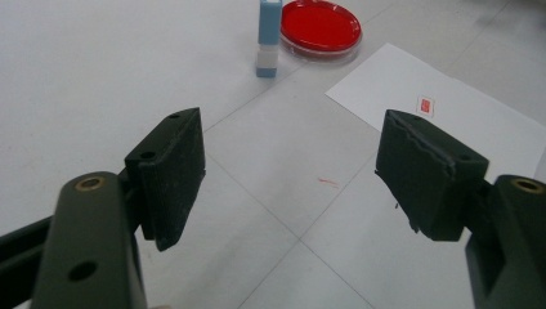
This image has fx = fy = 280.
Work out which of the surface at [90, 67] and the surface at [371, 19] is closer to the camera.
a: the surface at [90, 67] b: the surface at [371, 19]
a: the surface at [90, 67]
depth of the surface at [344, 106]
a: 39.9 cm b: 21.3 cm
b: 21.3 cm
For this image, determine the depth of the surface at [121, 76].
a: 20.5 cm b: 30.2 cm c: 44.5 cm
a: 20.5 cm
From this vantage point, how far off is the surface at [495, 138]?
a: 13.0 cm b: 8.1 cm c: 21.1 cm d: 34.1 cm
c: 21.1 cm
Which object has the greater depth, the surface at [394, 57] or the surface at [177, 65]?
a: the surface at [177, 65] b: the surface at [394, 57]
b: the surface at [394, 57]
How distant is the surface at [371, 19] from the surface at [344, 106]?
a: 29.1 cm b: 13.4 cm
b: 13.4 cm
